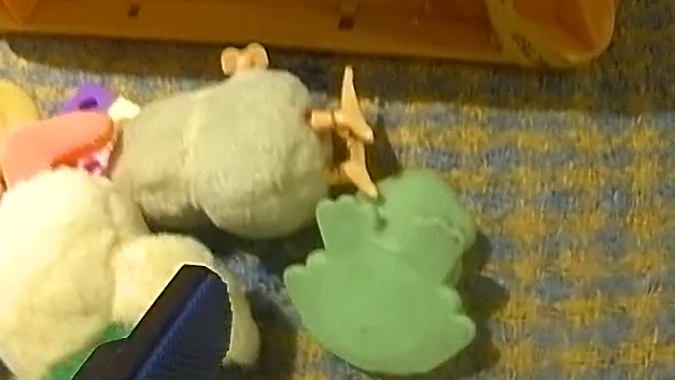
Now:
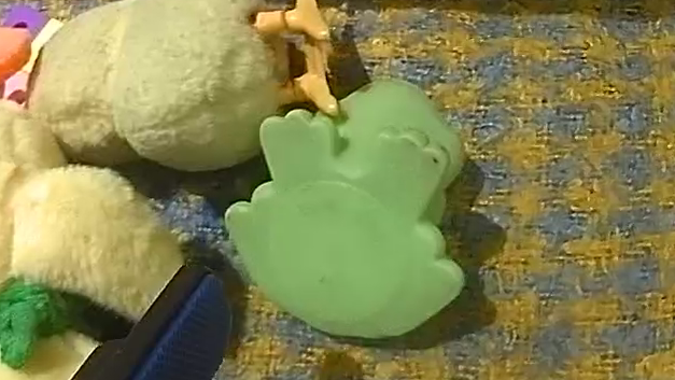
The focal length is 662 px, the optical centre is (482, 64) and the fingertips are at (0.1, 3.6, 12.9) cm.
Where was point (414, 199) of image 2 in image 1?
[439, 268]
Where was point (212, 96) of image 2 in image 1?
[280, 183]
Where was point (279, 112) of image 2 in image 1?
[331, 195]
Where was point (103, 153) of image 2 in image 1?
[178, 220]
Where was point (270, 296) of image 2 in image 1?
[317, 340]
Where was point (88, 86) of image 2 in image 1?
[168, 166]
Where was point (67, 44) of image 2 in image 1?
[147, 129]
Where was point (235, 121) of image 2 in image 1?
[296, 202]
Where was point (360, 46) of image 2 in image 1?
[390, 134]
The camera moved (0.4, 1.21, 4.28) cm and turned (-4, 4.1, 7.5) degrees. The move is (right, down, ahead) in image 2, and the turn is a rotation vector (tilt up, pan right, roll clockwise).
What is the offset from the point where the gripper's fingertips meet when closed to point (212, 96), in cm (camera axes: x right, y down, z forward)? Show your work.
Same point in image 1: (280, 183)
Lens distortion: too large to triangulate
Depth ≈ 13.5 cm
Right of the camera ≈ -5.9 cm
Down from the camera ≈ 0.7 cm
From the fingertips = (right, down, depth) - fingertips = (-5.9, 0.7, 13.5) - (0.1, 3.6, 12.9) = (-6.0, -2.9, 0.6) cm
Between the fingers? no
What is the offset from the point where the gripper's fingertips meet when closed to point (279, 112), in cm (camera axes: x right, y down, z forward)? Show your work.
Same point in image 1: (331, 195)
Lens distortion: too large to triangulate
Depth ≈ 15.1 cm
Right of the camera ≈ -4.8 cm
Down from the camera ≈ 1.1 cm
From the fingertips = (right, down, depth) - fingertips = (-4.8, 1.1, 15.1) - (0.1, 3.6, 12.9) = (-4.9, -2.5, 2.2) cm
Between the fingers? no
